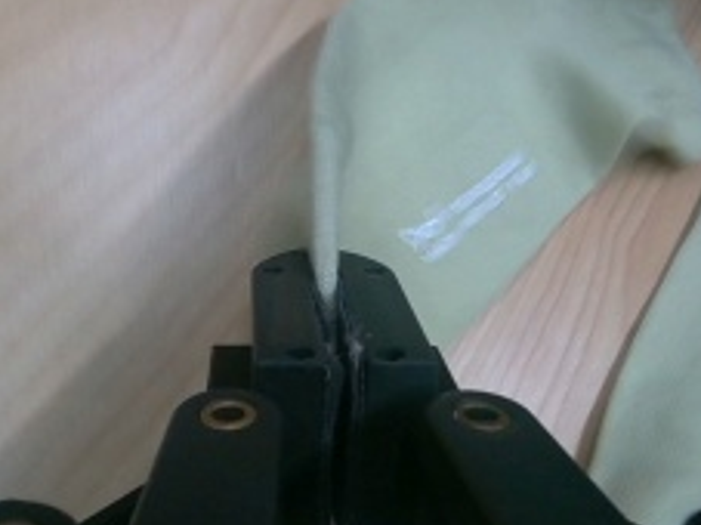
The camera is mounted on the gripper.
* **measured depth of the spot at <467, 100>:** 18.1 centimeters.
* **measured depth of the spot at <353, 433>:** 8.1 centimeters.
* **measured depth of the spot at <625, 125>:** 18.9 centimeters.
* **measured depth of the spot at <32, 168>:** 13.4 centimeters.
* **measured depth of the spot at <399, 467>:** 8.2 centimeters.
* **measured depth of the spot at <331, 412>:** 8.3 centimeters.
